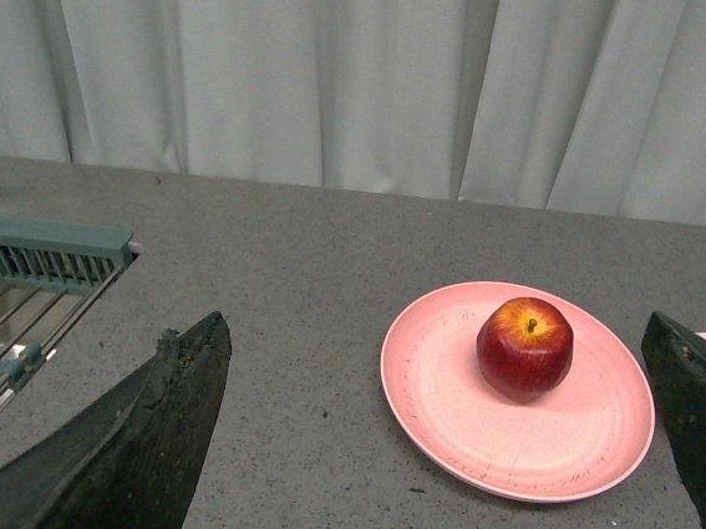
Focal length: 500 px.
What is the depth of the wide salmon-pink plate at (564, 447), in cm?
39.3
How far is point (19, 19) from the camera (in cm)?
65.5
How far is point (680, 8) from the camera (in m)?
0.556
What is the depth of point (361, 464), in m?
0.375
